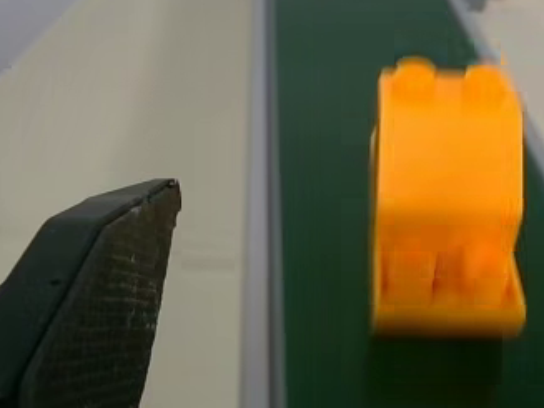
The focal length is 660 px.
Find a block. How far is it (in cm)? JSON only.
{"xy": [450, 200], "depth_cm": 11.7}
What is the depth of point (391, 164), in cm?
11.9
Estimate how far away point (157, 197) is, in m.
0.096
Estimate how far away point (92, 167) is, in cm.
30.9
